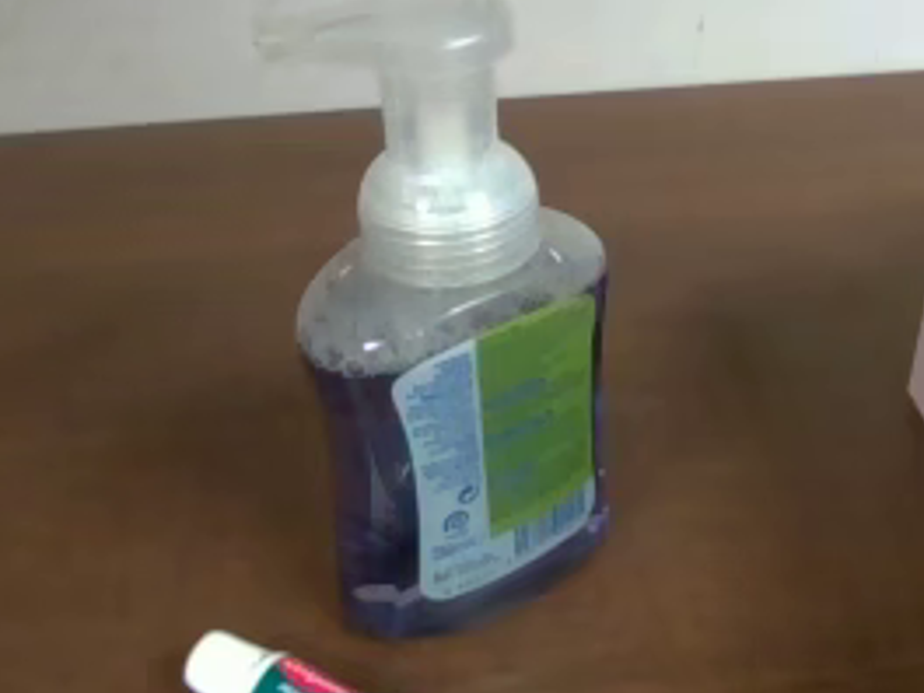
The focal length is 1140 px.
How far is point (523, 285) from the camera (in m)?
0.261
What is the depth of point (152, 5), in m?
0.580
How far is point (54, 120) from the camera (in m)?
0.610
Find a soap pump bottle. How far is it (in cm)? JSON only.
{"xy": [456, 302], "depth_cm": 25.5}
